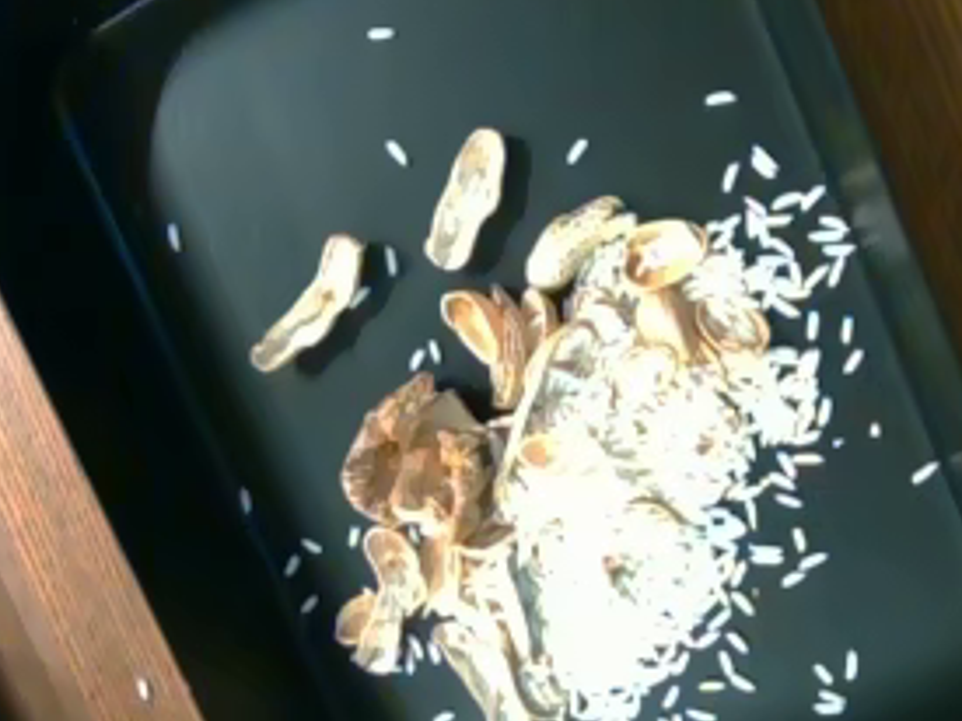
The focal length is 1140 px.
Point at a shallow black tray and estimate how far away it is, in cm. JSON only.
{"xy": [127, 278], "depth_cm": 29.0}
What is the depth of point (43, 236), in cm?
27.0
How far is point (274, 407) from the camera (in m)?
0.29
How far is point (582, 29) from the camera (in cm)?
25.2
